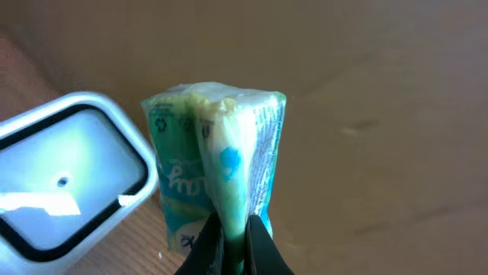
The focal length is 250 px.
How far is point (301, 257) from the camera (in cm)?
26.5
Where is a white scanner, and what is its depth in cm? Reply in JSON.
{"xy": [46, 123], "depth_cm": 14.9}
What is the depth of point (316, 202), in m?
0.23
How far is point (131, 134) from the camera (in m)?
0.18
